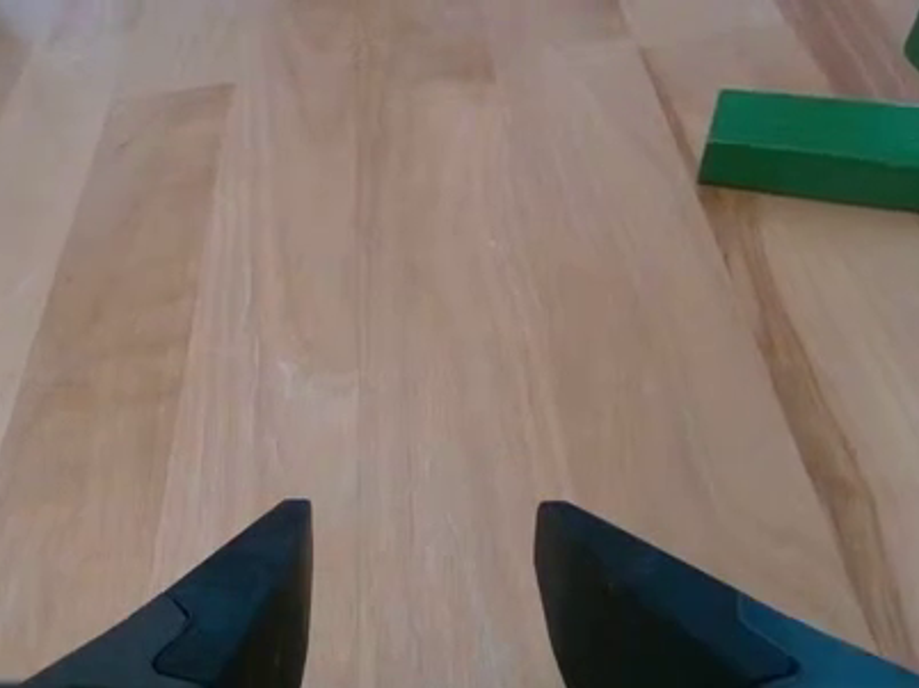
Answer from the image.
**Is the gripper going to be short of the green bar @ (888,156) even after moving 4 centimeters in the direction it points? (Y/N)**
Y

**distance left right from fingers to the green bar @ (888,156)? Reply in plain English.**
Compared with the fingertips, the green bar @ (888,156) sits off to the side by 0.120 meters right.

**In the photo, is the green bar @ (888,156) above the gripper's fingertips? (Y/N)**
Y.

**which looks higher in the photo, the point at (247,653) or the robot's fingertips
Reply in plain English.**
In the photo, the robot's fingertips appear higher than the point at (247,653).

